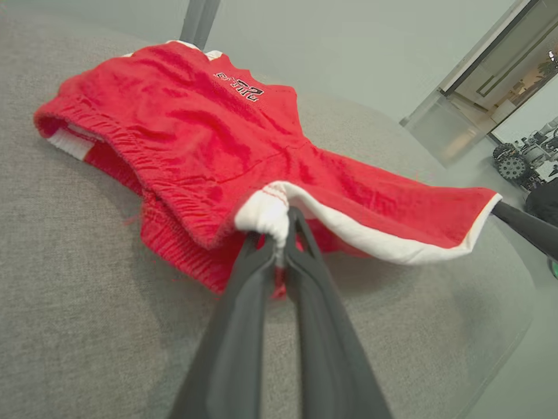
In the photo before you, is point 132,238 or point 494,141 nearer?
point 132,238

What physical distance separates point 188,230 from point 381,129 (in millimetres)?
469

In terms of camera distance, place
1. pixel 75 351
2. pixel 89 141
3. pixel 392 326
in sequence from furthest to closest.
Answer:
pixel 392 326, pixel 89 141, pixel 75 351

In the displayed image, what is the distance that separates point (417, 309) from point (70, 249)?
26.2cm

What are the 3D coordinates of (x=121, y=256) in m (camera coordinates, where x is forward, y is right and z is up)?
(0.145, -0.082, -0.025)

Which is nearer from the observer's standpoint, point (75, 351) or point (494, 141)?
point (75, 351)

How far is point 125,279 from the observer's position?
0.140 meters

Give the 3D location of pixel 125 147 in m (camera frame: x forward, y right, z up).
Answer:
(0.159, -0.089, 0.036)

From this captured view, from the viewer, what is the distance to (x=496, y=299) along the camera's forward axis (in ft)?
1.156

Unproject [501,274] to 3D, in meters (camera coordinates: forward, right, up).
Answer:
(0.401, 0.310, -0.090)

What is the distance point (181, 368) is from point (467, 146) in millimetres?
3413

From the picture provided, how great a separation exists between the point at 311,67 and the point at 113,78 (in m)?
0.700

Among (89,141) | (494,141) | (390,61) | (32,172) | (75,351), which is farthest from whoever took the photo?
(494,141)

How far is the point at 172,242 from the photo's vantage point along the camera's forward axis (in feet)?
0.475

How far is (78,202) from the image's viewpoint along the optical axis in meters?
0.148

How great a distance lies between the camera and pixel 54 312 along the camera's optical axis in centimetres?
11.8

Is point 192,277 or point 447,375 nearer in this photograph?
point 192,277

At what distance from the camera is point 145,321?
0.443 ft

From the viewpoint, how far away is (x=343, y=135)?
15.29 inches

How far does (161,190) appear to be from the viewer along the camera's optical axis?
14.9 cm

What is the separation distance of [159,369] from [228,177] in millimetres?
126

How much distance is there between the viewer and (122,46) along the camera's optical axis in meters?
0.268
